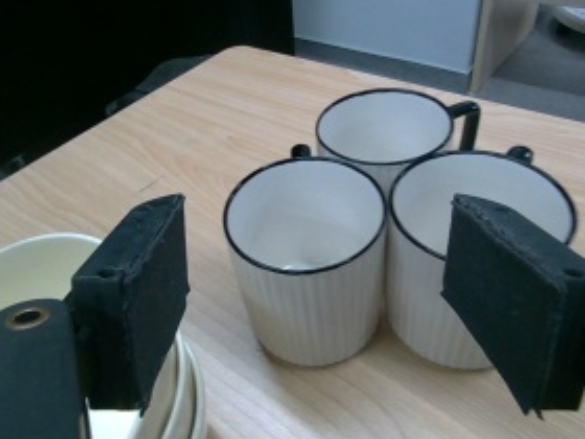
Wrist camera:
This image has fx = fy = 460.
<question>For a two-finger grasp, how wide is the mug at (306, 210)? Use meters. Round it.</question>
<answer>Somewhere near 0.08 m.</answer>
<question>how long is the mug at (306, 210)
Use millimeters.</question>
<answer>Looks like 121 mm.</answer>
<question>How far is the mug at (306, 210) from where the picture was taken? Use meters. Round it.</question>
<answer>0.28 m.</answer>
